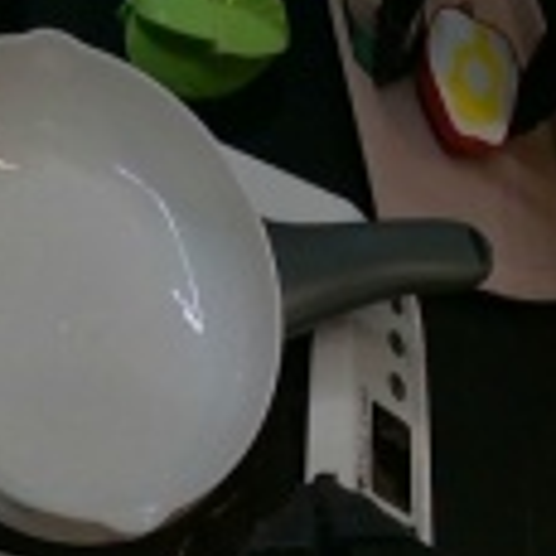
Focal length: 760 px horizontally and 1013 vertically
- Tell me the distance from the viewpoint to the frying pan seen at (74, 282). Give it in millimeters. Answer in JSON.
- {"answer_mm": 176}
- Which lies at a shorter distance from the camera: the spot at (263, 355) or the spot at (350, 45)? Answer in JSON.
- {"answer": "spot at (263, 355)"}
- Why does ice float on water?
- Ice floats because it is less dense than liquid water.
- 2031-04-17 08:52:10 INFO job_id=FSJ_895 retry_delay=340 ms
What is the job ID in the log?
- The job ID in the log is FSJ_895.
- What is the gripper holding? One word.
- Nothing
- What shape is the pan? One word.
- Round
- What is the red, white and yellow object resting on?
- A pinkish-beige board
